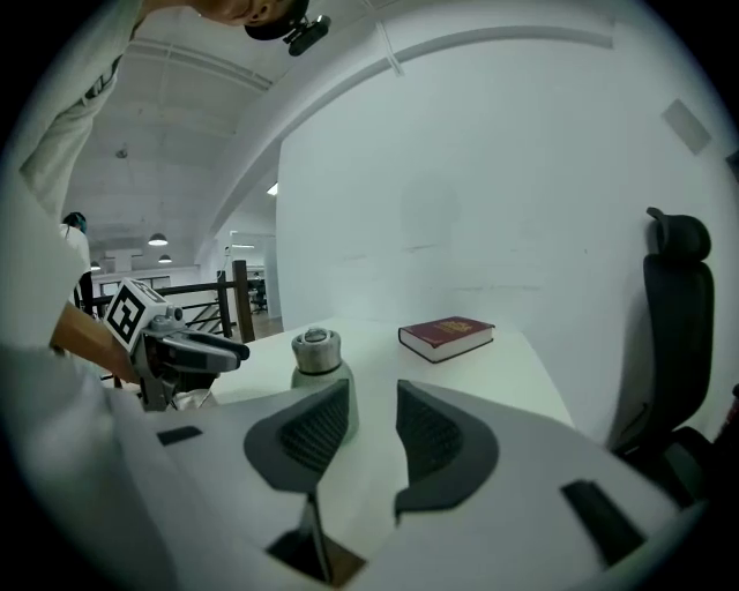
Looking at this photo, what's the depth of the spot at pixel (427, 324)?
0.487 metres
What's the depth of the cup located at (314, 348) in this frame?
0.159 metres
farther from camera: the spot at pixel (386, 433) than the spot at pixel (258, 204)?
nope
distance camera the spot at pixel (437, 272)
0.583 metres
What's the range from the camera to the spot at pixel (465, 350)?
0.384 metres
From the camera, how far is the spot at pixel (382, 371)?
0.349 metres
